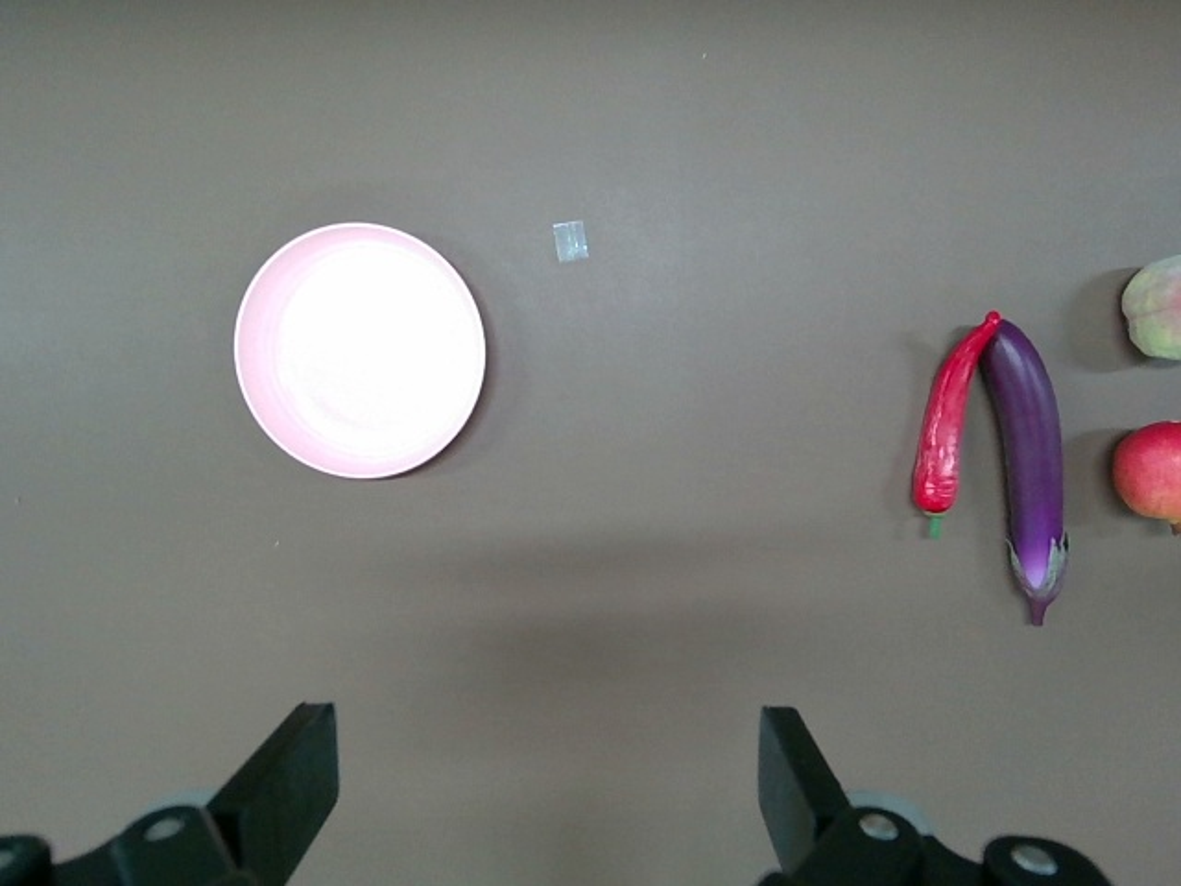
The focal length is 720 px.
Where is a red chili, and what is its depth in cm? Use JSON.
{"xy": [936, 462], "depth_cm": 55.7}
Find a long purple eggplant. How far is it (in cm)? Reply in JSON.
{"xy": [1015, 373], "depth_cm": 53.6}
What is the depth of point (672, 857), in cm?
61.4
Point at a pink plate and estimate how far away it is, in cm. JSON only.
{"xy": [358, 336], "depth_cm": 57.0}
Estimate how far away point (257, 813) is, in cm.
11.6
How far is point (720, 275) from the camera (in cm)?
56.8
